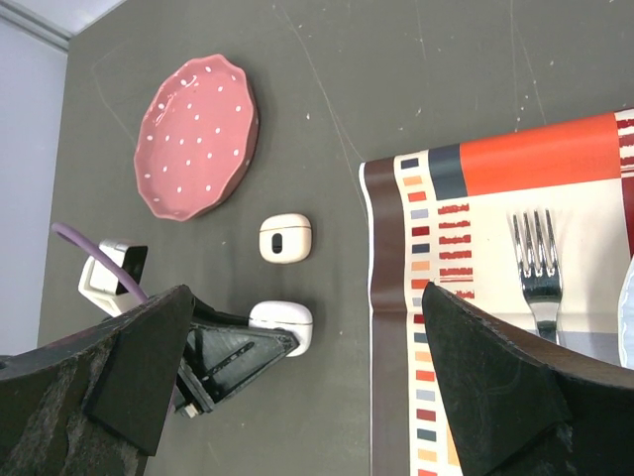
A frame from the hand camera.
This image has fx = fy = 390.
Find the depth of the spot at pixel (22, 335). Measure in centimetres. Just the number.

63.0

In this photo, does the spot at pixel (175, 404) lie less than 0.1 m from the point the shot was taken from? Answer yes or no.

No.

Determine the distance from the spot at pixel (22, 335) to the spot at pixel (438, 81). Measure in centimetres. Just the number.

72.1

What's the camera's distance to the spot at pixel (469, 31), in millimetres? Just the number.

313

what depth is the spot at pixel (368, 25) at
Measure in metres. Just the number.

0.365

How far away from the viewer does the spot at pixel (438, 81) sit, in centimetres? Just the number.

32.0

